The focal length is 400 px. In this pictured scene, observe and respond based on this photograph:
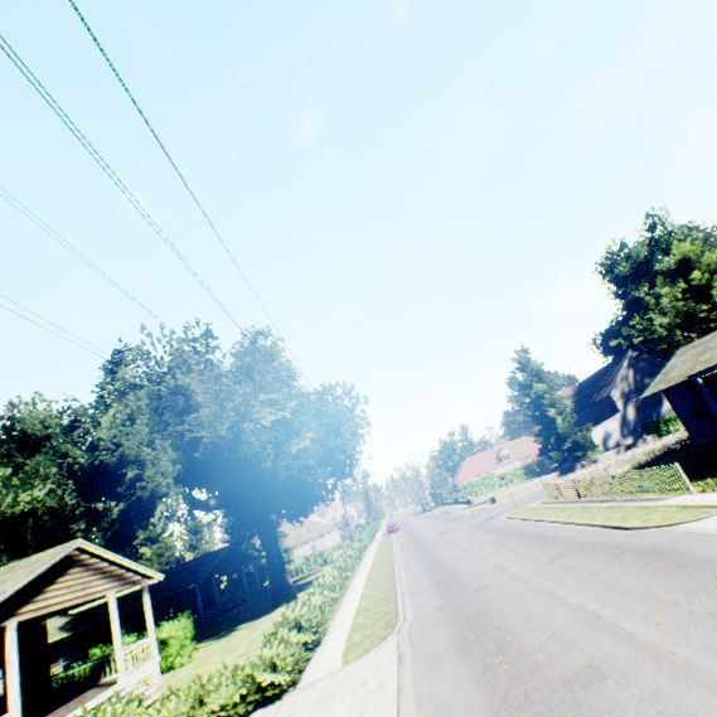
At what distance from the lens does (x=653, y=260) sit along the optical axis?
55.5 m

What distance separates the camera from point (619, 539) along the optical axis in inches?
521

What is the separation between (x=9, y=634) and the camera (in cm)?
1298

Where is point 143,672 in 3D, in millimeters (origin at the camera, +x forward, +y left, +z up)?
(17777, 9519, -13993)

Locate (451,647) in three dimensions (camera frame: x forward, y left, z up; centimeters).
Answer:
(980, -236, -729)

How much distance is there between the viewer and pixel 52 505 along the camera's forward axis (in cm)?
3923

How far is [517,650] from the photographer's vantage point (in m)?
8.28

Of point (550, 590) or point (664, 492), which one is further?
point (664, 492)

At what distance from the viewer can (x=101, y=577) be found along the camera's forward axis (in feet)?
57.2

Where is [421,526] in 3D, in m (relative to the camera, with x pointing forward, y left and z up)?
(53.18, -8.56, -22.78)

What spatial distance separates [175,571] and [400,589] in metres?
28.6

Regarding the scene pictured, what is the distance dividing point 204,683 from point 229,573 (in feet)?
151

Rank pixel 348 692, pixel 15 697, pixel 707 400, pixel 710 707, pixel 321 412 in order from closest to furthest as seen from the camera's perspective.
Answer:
pixel 710 707 → pixel 348 692 → pixel 15 697 → pixel 707 400 → pixel 321 412

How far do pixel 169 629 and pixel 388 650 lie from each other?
16927 mm

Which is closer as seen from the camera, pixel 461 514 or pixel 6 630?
pixel 6 630

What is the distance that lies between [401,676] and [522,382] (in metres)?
44.0

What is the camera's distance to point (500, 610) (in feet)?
36.1

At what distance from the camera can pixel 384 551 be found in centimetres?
3803

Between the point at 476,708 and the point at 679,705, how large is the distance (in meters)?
3.19

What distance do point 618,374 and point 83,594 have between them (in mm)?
56855

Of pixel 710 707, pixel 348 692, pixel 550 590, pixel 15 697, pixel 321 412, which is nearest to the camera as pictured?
pixel 710 707

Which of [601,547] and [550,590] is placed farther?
[601,547]

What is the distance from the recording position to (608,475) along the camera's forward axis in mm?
20789
